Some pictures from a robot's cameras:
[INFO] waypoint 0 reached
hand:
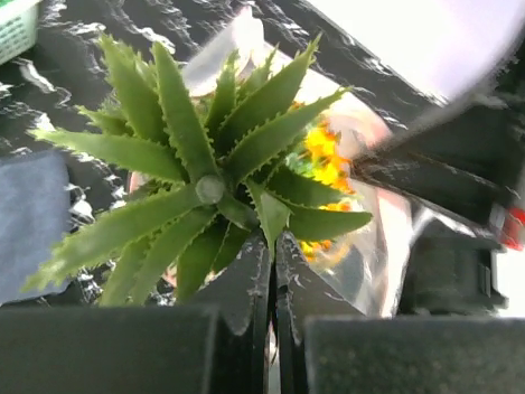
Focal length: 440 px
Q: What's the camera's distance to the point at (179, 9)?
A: 58.3 cm.
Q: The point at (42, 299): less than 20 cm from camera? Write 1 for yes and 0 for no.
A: 0
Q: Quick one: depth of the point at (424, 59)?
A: 61.7 cm.
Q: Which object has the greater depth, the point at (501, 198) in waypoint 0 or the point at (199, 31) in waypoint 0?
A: The point at (199, 31) in waypoint 0.
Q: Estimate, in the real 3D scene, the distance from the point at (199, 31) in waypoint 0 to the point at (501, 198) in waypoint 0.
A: 48.6 cm.
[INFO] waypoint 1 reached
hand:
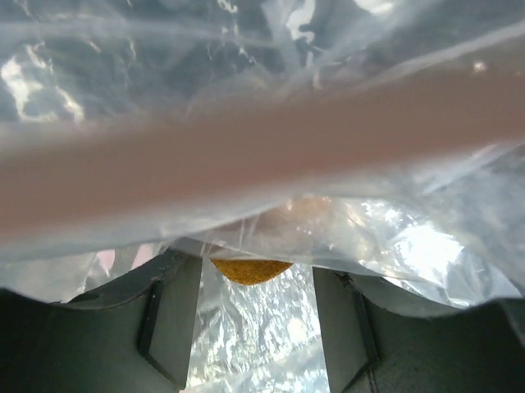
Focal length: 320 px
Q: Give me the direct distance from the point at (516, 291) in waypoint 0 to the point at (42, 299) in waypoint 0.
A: 43.6 cm.
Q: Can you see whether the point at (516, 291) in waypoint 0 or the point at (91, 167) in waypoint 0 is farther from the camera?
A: The point at (91, 167) in waypoint 0.
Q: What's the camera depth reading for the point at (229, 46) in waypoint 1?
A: 15.6 cm.
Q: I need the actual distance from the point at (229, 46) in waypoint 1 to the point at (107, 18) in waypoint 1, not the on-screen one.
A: 5.5 cm.
